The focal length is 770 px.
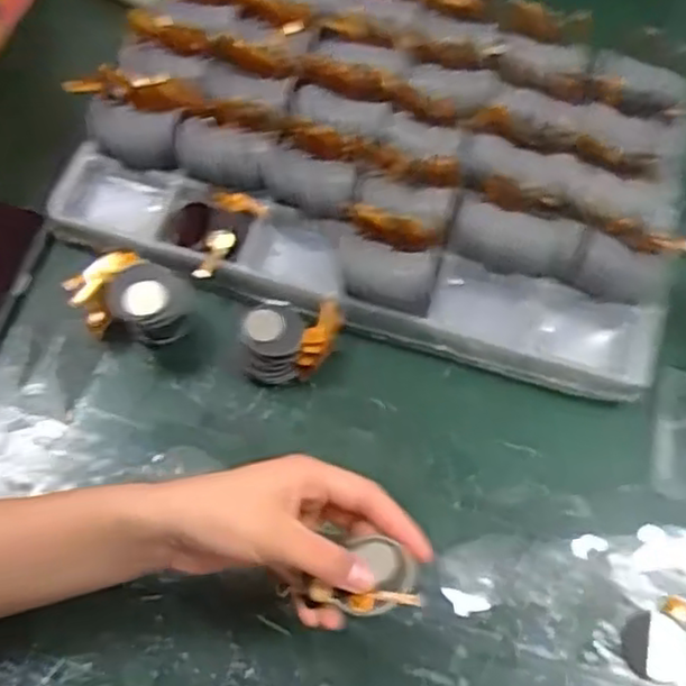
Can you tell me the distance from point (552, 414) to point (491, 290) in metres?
0.102

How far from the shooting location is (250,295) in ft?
1.838

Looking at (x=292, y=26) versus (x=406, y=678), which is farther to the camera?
(x=292, y=26)

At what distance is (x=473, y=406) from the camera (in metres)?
0.549

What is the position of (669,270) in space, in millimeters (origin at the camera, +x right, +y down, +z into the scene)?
(243, -54, 575)

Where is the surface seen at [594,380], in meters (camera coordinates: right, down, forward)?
(0.176, 0.026, 0.538)

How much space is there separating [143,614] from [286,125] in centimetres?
35.4

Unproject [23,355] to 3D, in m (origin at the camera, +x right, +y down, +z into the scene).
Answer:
(-0.227, 0.009, 0.547)

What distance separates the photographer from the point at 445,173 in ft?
1.885

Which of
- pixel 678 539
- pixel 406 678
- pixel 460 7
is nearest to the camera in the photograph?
pixel 406 678

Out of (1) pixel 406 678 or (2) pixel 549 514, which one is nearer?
(1) pixel 406 678

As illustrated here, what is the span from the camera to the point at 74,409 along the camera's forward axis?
0.528 metres

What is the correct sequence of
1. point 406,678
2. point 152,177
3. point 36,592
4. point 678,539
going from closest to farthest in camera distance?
point 36,592 < point 406,678 < point 678,539 < point 152,177

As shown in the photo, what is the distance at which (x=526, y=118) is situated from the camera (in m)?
0.602

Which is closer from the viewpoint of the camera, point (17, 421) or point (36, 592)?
point (36, 592)

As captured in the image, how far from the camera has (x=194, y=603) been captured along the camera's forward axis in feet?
1.550

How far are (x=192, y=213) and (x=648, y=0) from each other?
21.89 inches

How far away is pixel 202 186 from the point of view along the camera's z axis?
23.42 inches

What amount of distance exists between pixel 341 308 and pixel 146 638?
0.254 m

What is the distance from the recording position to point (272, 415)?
0.538 meters

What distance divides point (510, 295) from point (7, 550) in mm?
375

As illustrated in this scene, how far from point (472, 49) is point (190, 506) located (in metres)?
0.433

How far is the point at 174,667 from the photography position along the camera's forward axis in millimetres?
455
